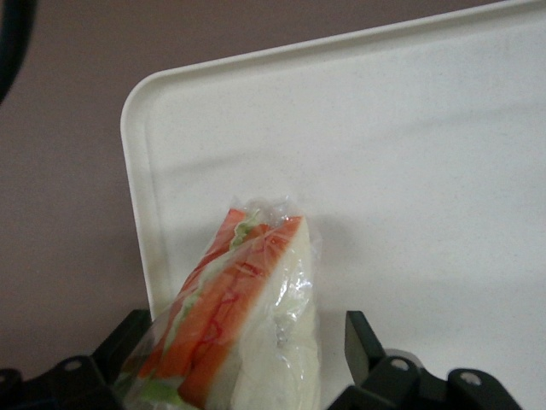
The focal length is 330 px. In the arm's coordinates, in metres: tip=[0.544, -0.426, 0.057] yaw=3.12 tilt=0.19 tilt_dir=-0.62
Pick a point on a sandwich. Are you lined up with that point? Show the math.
Sandwich: pixel (248, 316)
Where the gripper would land: (250, 315)
Offset right in the image ~ 0.005 m
Offset up in the image ~ 0.008 m
Image right, in the arm's axes = (cos(yaw), sin(yaw)) = (cos(3.12), sin(3.12)) = (-1.000, 0.022)
Image up, in the arm's axes = (-sin(yaw), cos(yaw)) = (-0.022, -1.000)
Move = offset right * image right + offset up * image up = 0.005 * (-1.000, 0.022) + 0.008 * (-0.022, -1.000) = (-0.005, -0.008) m
New position = tip + move = (0.544, -0.426) + (-0.005, -0.008) = (0.539, -0.434) m
Length of the move = sqrt((-0.005)**2 + (-0.008)**2) = 0.009 m
Lined up (within 0.02 m)? 0.009 < 0.02, so yes
